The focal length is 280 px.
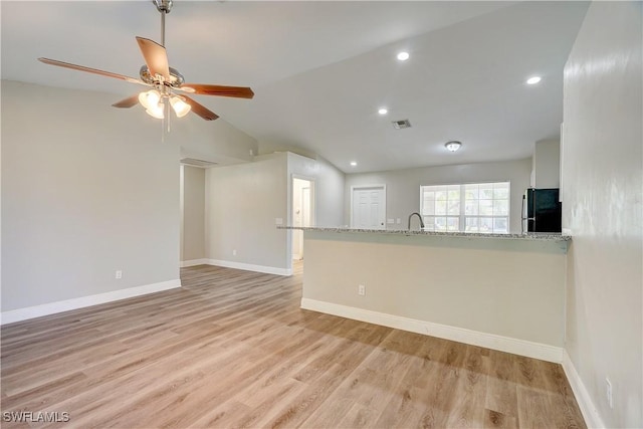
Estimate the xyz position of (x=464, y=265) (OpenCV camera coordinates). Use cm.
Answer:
(137, 49, 270)

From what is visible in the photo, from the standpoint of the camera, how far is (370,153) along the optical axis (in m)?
6.21

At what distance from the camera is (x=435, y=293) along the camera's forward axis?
2.83 m

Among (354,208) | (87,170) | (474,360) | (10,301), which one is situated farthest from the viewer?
(354,208)

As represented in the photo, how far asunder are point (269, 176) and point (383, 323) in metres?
3.82

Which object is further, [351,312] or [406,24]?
[351,312]

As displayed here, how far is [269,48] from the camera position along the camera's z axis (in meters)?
2.98

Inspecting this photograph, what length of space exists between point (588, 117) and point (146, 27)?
3484 millimetres

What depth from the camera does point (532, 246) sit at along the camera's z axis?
2422 millimetres

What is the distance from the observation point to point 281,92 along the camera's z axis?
167 inches

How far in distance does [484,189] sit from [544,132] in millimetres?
1842

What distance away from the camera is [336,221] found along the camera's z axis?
7496mm

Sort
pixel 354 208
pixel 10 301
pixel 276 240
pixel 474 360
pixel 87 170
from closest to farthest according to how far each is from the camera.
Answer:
pixel 474 360, pixel 10 301, pixel 87 170, pixel 276 240, pixel 354 208

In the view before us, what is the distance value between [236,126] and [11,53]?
3252 mm

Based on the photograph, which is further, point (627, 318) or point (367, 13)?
point (367, 13)

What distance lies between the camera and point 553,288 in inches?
92.5

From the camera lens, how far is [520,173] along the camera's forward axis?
5848 mm

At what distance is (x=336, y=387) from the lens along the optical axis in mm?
1989

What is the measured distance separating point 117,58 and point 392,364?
13.2 ft

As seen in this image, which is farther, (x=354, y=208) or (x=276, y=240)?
(x=354, y=208)

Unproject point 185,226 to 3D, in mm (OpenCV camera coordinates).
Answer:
(-3128, 277, 6500)

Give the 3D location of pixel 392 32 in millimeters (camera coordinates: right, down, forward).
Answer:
(689, -1768, 2750)

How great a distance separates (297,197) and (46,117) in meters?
5.24
